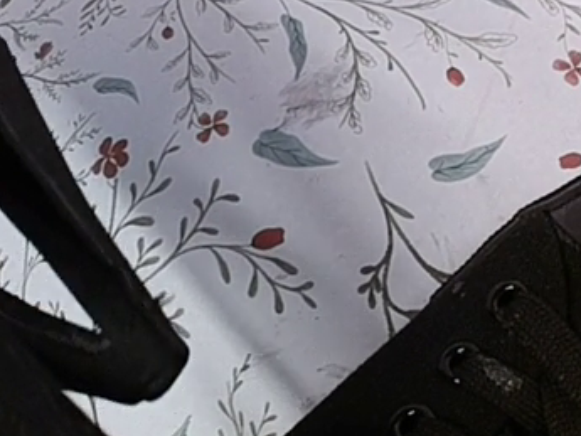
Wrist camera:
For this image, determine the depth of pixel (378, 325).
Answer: 16.4 cm.
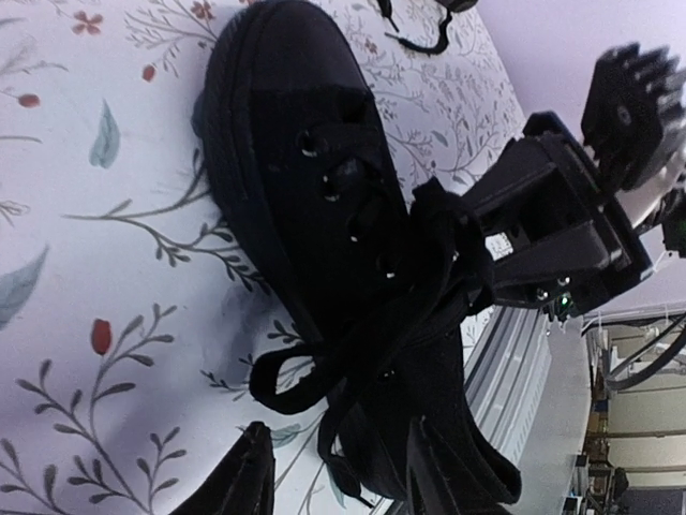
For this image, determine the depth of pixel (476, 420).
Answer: 25.7 cm.
